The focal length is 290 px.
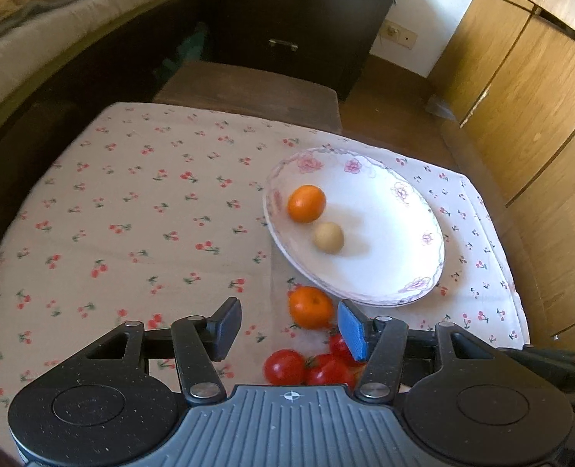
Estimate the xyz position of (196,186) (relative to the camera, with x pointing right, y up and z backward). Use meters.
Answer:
(-0.090, 0.047, -0.272)

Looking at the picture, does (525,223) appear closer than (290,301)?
No

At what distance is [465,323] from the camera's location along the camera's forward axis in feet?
0.826

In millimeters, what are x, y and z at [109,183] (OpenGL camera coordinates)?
(-175, 50, -242)

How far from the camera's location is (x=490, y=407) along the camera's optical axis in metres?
0.044

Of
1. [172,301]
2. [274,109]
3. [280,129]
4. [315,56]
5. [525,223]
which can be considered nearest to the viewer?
[172,301]

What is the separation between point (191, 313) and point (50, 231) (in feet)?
0.503

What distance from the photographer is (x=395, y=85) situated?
118.4 cm

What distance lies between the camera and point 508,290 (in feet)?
0.928

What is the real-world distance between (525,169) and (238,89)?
806 mm

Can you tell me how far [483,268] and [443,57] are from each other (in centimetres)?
122.3

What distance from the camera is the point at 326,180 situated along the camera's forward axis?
0.304 meters

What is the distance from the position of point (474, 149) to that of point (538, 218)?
0.391 metres

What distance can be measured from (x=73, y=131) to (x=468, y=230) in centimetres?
54.7

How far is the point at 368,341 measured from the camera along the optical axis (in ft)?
0.319

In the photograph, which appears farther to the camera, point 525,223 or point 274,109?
point 525,223

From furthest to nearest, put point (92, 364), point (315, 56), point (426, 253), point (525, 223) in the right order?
1. point (315, 56)
2. point (525, 223)
3. point (426, 253)
4. point (92, 364)

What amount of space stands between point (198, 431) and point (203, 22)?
3.167 ft

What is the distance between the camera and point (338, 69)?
0.854m

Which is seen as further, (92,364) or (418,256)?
(418,256)

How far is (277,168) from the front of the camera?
26.6 centimetres

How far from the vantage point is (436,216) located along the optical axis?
338mm

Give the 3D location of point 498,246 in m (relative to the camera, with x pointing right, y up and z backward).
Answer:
(0.304, -0.017, -0.337)
